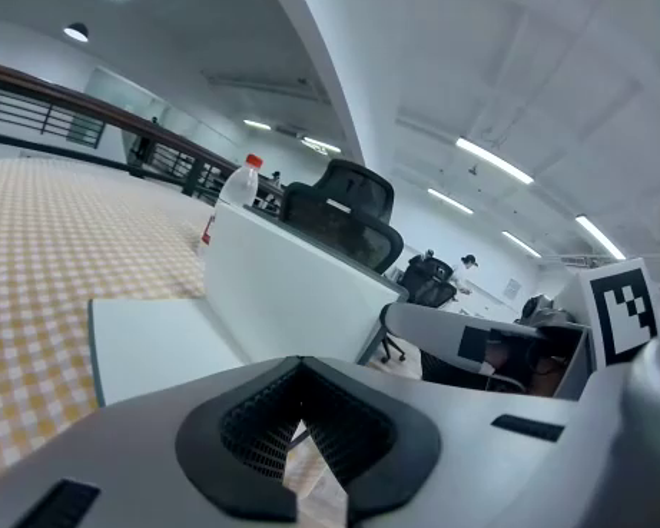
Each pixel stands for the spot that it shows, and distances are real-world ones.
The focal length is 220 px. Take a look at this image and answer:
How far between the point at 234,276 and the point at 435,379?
0.21 m

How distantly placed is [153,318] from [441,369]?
0.26 m

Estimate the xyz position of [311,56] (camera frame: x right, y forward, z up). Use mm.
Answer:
(-97, 1340, 1716)

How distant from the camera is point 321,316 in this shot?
0.18 m

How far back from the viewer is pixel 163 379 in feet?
0.44

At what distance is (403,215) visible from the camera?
536.3 centimetres

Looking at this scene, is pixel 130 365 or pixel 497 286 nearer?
pixel 130 365

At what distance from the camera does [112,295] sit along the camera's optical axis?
0.17m

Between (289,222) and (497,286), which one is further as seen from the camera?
(497,286)

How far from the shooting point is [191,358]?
171 mm

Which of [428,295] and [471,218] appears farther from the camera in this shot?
[471,218]

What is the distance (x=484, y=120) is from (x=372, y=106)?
1.93m

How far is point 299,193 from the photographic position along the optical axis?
806 mm

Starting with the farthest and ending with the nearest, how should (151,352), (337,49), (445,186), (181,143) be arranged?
(445,186) → (337,49) → (181,143) → (151,352)

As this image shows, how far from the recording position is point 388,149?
4304 mm

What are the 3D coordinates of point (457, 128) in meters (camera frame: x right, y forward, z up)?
(2.365, 3.249, 2.375)

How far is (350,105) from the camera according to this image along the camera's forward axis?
1.97 m

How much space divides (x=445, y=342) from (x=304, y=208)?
0.76 metres

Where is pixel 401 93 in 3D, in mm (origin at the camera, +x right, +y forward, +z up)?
(1327, 3069, 2895)

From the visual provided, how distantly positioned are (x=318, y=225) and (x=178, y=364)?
71.1 centimetres

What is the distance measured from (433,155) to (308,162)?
304.6cm

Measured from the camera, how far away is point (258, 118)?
518.3 cm

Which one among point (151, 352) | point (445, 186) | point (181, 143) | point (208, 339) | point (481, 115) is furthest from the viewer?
point (445, 186)
